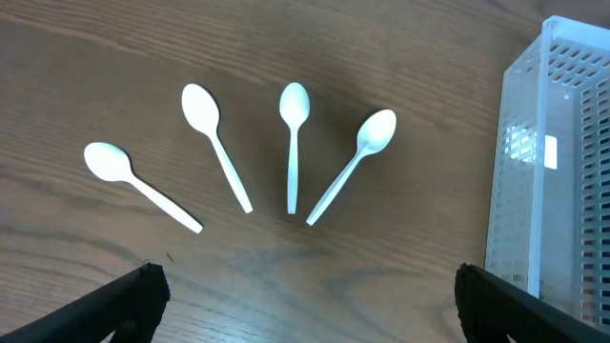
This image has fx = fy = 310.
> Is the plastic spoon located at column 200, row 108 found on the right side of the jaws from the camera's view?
Nope
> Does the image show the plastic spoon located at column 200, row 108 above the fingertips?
Yep
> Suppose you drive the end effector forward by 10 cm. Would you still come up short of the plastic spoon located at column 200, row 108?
Yep
